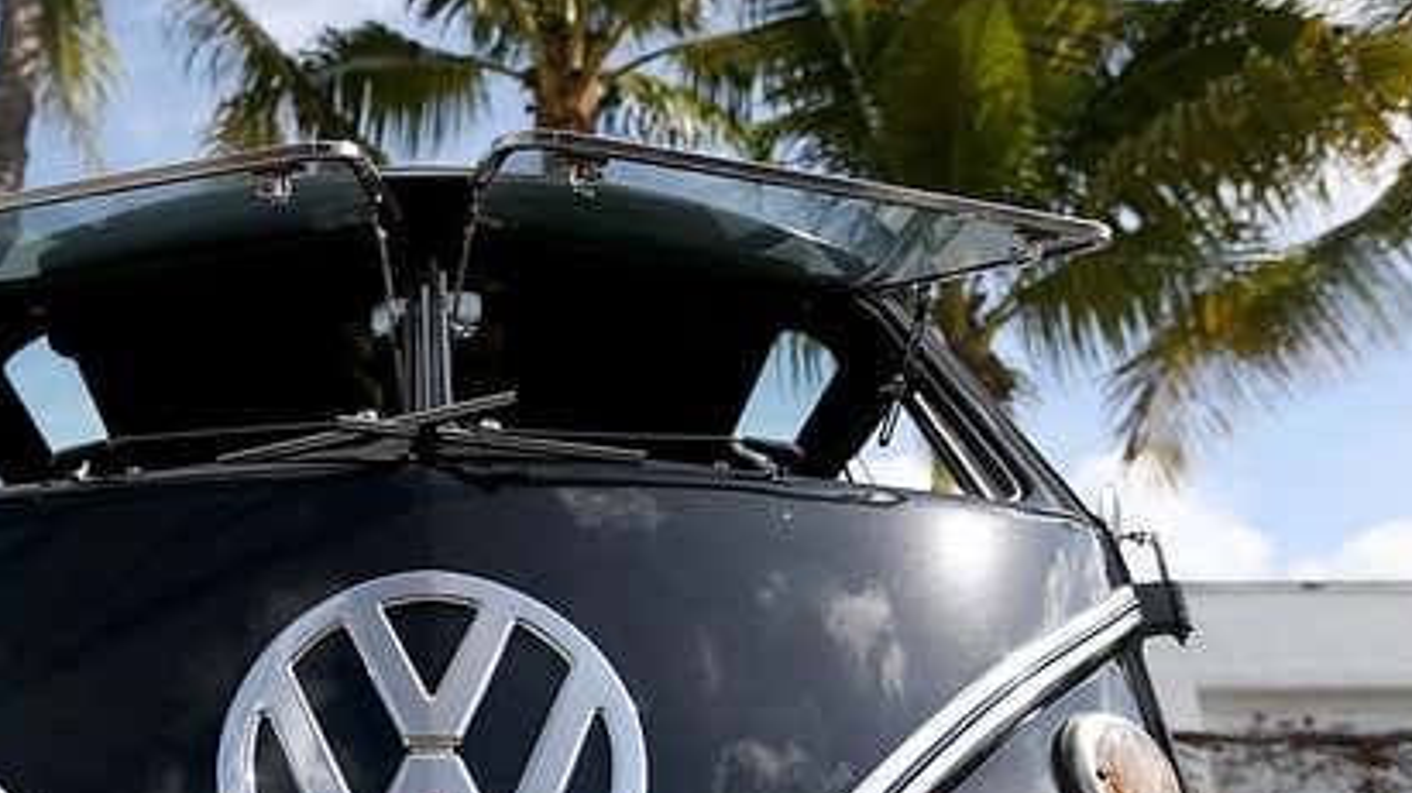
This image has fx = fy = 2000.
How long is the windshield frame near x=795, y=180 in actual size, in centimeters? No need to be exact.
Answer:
57 cm
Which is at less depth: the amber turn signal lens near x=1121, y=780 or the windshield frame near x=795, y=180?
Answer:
the amber turn signal lens
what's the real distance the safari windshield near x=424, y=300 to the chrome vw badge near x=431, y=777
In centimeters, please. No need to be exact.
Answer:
82 cm
